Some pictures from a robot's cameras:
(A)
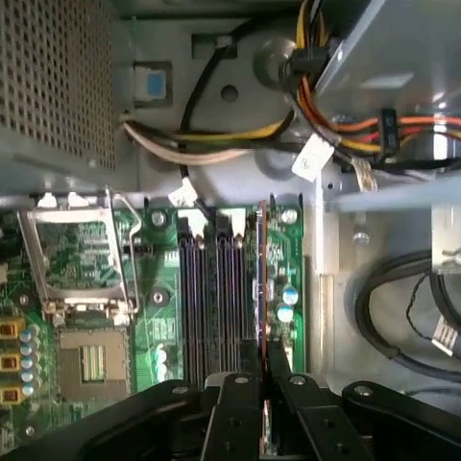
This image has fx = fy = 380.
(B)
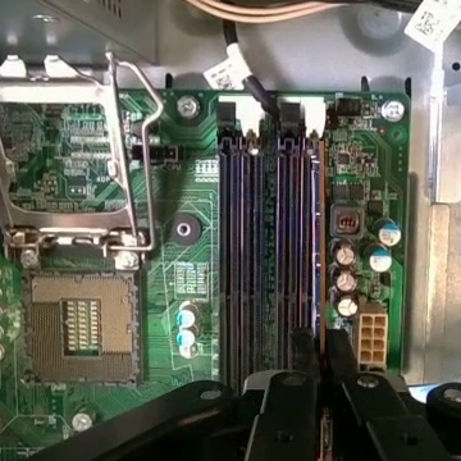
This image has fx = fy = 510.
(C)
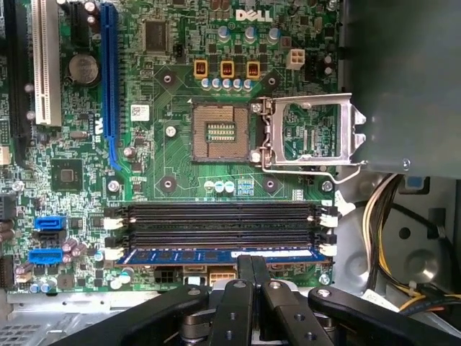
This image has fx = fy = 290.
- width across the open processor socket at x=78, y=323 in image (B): 4.1 cm
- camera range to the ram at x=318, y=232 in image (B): 17.3 cm
